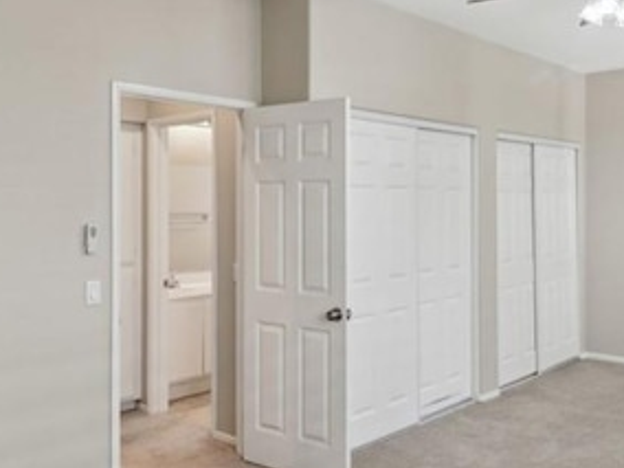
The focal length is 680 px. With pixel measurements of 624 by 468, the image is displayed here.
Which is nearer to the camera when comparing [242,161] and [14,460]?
[14,460]

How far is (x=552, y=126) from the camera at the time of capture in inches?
230

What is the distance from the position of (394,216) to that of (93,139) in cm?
185

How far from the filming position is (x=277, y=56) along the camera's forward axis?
13.5 ft

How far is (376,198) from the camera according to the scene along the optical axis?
14.1ft

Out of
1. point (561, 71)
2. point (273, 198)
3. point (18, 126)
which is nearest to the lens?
point (18, 126)

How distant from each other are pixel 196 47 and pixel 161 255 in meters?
1.87

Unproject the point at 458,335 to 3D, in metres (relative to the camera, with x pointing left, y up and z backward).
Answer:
(-1.08, -0.74, -4.93)

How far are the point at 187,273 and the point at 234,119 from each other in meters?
2.25

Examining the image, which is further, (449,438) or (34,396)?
(449,438)

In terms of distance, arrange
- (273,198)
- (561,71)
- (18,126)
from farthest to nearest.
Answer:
(561,71), (273,198), (18,126)

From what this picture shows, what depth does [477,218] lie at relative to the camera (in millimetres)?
5069

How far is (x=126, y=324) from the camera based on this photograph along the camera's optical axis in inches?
210

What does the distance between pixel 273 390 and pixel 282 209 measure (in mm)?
1023

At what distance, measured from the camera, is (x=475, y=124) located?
5.02 m

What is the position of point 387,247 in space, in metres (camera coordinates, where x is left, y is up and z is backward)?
(-0.50, -0.08, -4.38)

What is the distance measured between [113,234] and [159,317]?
179 cm

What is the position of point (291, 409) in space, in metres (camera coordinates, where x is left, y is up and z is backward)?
(0.10, -0.97, -3.87)

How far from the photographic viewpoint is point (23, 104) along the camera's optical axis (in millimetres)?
3311

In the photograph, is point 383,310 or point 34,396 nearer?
point 34,396

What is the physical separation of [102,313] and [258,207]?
1.03 metres

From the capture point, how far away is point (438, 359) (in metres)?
4.81

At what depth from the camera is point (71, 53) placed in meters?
3.44
